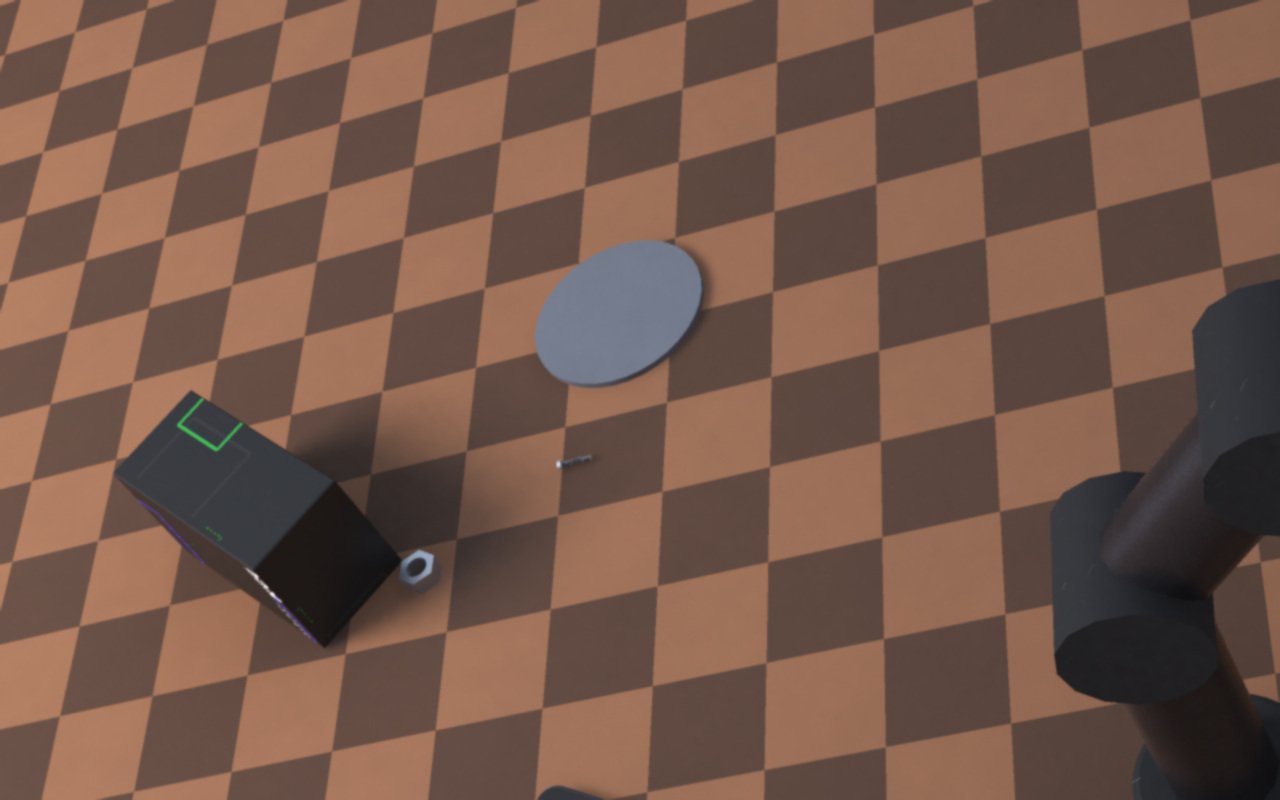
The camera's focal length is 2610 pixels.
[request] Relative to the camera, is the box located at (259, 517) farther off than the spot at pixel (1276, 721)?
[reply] Yes.
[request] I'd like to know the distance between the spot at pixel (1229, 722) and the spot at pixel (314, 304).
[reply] 0.7 m.
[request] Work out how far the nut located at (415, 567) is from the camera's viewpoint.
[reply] 1.4 m.
